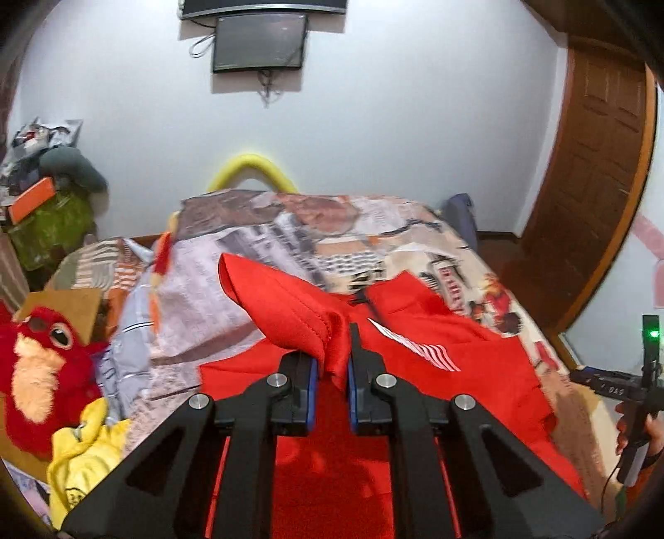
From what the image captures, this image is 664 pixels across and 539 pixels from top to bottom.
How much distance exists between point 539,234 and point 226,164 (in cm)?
222.1

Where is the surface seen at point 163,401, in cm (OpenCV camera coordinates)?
(-25.6, 20.3, 28.3)

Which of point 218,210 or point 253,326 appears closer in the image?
point 253,326

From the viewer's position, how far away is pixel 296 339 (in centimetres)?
9.1

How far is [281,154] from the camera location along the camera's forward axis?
44.65 inches

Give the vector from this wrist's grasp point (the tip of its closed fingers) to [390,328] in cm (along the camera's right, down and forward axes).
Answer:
(8.3, 5.4, 22.6)

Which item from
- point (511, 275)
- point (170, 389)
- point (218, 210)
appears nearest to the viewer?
point (170, 389)

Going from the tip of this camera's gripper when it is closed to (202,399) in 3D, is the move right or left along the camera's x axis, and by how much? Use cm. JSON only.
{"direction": "left", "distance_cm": 4.0}

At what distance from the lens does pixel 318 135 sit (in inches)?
43.89

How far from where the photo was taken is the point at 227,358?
1.211 feet

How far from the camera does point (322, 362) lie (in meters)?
0.090

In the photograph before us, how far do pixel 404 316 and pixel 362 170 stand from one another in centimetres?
108.1

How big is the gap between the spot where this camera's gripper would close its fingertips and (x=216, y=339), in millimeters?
288

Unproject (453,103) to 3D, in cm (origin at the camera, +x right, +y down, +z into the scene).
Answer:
(66.9, -91.0, 109.2)

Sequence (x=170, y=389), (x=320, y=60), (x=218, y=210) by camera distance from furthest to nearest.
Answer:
(x=320, y=60), (x=218, y=210), (x=170, y=389)

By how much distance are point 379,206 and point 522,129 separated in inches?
62.04

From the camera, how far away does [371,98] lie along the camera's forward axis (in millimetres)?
1035

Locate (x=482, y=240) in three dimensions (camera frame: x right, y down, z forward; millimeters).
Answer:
(1173, -208, 1759)

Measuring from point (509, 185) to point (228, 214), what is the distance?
1.933 meters

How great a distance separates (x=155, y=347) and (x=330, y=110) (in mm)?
1164

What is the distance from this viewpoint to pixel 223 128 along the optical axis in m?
0.979

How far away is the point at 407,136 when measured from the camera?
47.06 inches

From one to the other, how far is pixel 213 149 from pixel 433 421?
129.1cm

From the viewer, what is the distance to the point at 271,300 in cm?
9.4

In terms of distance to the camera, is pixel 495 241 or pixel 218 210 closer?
pixel 218 210

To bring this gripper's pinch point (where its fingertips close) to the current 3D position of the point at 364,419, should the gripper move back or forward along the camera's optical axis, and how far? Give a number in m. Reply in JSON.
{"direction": "back", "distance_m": 0.067}

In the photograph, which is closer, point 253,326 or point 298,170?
point 253,326
